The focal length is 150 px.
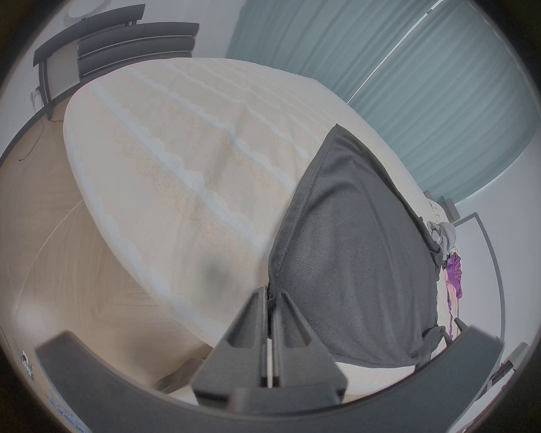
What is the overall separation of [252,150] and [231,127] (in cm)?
4.4

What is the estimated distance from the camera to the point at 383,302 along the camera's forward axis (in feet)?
0.501

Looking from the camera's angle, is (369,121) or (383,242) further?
(369,121)

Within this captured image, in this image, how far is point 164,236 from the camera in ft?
0.295

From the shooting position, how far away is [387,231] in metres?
0.223

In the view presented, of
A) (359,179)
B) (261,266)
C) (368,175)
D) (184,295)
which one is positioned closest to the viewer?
(184,295)

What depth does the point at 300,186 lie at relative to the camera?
16.5 centimetres

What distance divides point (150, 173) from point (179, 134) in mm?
56

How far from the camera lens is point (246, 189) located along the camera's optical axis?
0.437 feet

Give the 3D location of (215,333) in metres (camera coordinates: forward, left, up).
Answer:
(0.080, 0.037, -0.081)

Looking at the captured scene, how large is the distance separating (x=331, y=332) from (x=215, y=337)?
10.5 cm

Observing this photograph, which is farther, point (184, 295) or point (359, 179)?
point (359, 179)

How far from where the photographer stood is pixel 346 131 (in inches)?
12.53

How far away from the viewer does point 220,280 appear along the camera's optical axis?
3.72 inches

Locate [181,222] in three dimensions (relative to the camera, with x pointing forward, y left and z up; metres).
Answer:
(0.097, 0.065, -0.005)

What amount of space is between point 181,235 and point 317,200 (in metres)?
0.146

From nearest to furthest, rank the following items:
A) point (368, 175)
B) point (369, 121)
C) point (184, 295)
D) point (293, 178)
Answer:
point (184, 295)
point (293, 178)
point (368, 175)
point (369, 121)

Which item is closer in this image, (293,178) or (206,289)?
(206,289)

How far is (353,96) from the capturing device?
1014 millimetres

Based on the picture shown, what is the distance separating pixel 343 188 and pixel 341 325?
18.3cm

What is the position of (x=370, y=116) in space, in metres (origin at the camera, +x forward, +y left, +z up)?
(1.047, -0.962, 0.959)

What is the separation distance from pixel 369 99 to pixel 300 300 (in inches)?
66.35

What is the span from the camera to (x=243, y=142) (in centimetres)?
15.8
